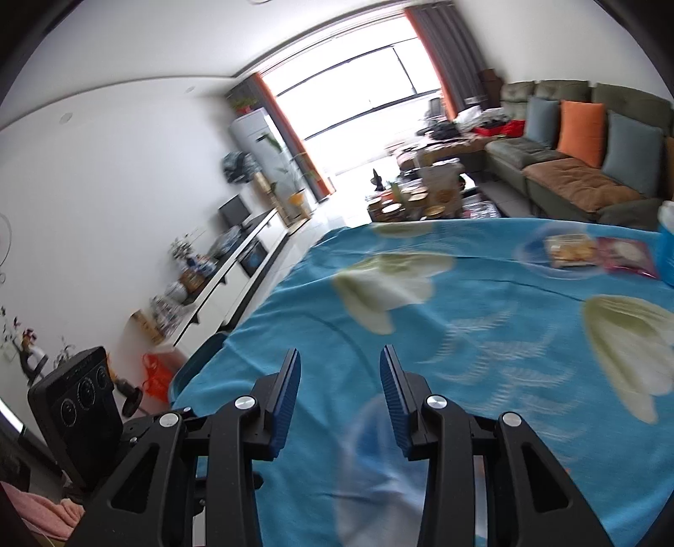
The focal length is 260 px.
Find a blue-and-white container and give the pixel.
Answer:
(666, 248)

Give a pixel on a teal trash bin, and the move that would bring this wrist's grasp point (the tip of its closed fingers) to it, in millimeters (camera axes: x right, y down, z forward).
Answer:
(198, 358), offset (-304, 107, 355)

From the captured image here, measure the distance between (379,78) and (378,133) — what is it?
3.509ft

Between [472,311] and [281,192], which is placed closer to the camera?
[472,311]

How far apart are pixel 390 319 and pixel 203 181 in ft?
9.161

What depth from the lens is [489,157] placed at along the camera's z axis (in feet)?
5.163

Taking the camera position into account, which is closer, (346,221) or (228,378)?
(228,378)

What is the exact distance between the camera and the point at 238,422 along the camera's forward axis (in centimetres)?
6.6

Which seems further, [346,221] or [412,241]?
[346,221]

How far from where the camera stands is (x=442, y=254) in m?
0.290

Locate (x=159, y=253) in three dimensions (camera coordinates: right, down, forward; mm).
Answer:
(-1476, -316, 1738)

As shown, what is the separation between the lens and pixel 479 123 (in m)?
1.843

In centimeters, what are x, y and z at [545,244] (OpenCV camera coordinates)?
(22.8, -5.2, 21.6)

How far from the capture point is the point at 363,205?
8.965ft

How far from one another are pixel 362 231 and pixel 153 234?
206.2 cm

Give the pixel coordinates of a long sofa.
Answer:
(590, 185)

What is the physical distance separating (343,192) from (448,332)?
366.0 cm

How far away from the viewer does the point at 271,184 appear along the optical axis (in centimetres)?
300.8

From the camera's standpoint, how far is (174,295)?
1.697m

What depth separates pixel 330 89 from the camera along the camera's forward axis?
3440 mm
